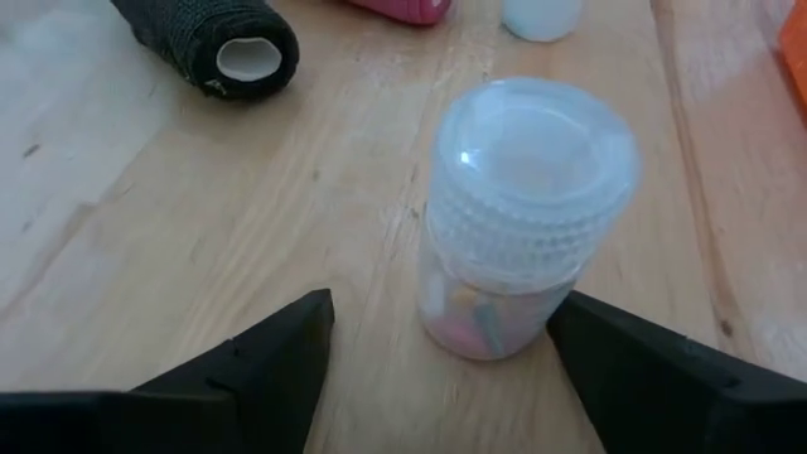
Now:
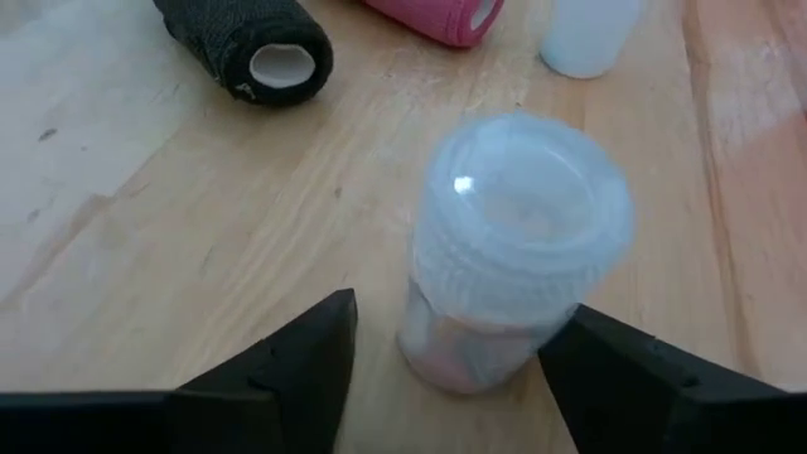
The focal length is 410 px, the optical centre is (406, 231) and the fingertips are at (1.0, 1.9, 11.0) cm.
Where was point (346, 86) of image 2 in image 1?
[315, 74]
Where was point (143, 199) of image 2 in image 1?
[128, 201]
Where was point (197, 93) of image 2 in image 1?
[171, 96]
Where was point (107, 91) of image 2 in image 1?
[84, 102]
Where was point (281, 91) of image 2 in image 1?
[252, 84]
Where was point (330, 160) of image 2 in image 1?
[307, 146]
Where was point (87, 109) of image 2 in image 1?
[67, 121]
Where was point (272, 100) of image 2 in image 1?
[244, 93]
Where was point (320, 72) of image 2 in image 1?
[288, 62]
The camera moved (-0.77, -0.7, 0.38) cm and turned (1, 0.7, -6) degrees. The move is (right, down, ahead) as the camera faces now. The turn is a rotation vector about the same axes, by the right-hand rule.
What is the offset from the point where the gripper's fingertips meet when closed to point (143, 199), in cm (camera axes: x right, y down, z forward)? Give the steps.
Match in image 1: (128, 201)
Lens distortion: small
With the camera's turn undone = (128, 201) rotated by (-1, -0.7, 6) degrees = (125, 179)
Shift in y = 179 - 199 = -20 px
Pixels from centre = 179 - 231 = -52 px
Depth = (focal length * move down - pixels from centre * move ahead) / shift = (410 * (-0.7) - (-52) * 0.38) / (-20) = (-287 - (-19.76)) / (-20) = -267.24 / (-20) = 13.4 cm
Right of the camera ~ -8.8 cm
Down from the camera ~ -1.0 cm
Offset = (right, down, depth) - fingertips = (-8.8, -1.0, 13.4) - (1.0, 1.9, 11.0) = (-9.8, -2.9, 2.4) cm
Between the fingers? no
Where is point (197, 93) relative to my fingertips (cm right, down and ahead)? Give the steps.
Match in image 1: (171, 96)
Lens distortion: small
With the camera's turn undone = (171, 96) rotated by (-1, -0.7, 6) degrees = (181, 79)
Shift in x = 181 - 197 = -16 px
Pixels from centre = 181 - 406 = -225 px
Depth = (focal length * move right - pixels from centre * move ahead) / shift = (410 * (-0.77) - (-225) * 0.38) / (-16) = (-315.7 - (-85.5)) / (-16) = -230.2 / (-16) = 14.4 cm
Right of the camera = (x - centre x) * depth / focal length = (197 - 406) * 14.4 / 410 = -7.3 cm
Down from the camera = (y - centre y) * depth / focal length = (93 - 231) * 14.4 / 410 = -4.8 cm
Offset = (right, down, depth) - fingertips = (-7.3, -4.8, 14.4) - (1.0, 1.9, 11.0) = (-8.3, -6.7, 3.4) cm
Between the fingers? no
